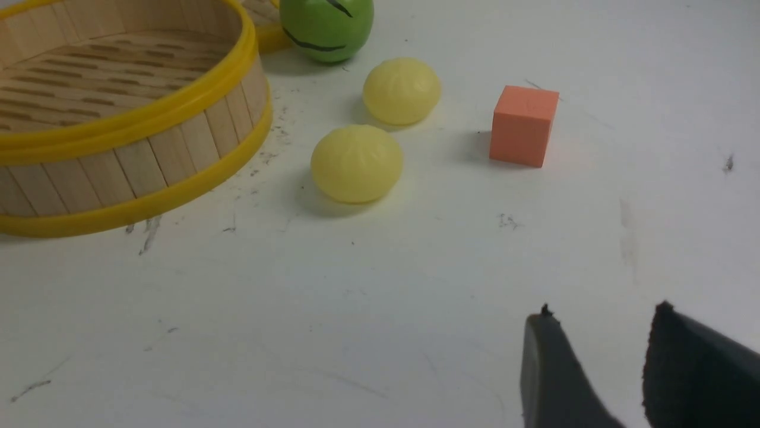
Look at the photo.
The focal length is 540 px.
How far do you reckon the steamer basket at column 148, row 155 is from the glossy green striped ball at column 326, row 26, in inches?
Estimated: 7.0 inches.
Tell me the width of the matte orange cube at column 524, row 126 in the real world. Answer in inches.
1.4 inches, roughly.
